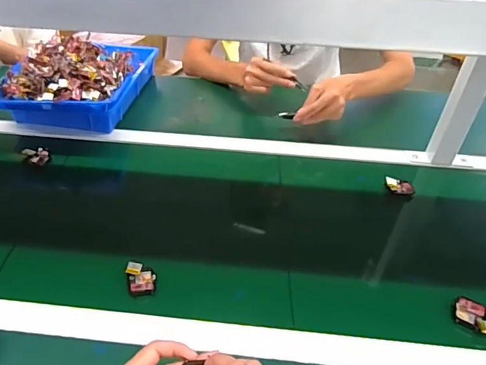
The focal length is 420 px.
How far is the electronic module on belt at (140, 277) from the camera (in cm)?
58.9
